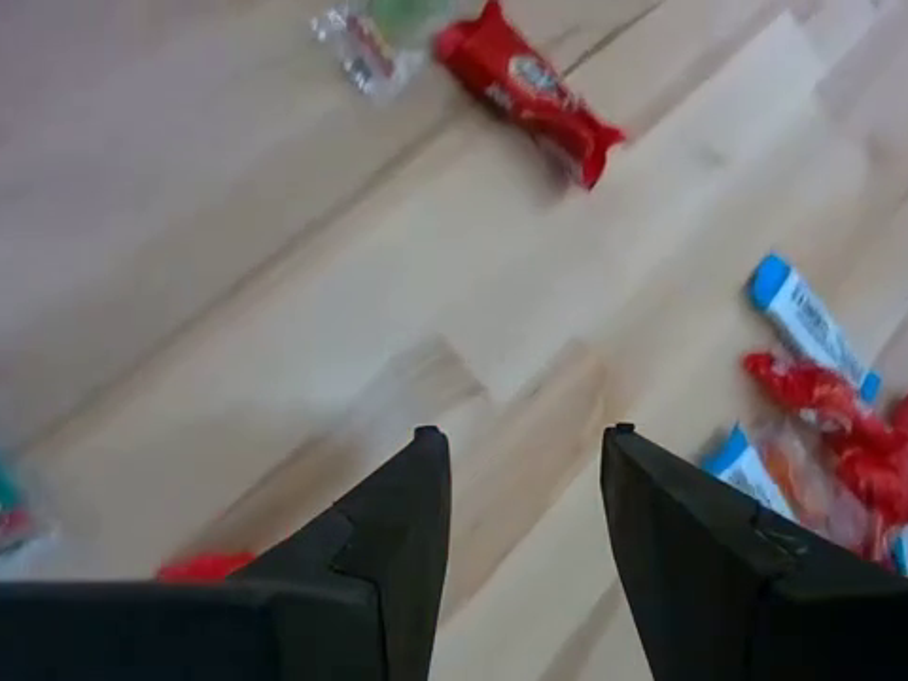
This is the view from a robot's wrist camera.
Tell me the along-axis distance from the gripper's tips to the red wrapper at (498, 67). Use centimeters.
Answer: approx. 17.4 cm
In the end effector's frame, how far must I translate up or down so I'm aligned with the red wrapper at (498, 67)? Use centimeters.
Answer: up: 7.7 cm
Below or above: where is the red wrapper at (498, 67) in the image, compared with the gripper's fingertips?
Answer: above
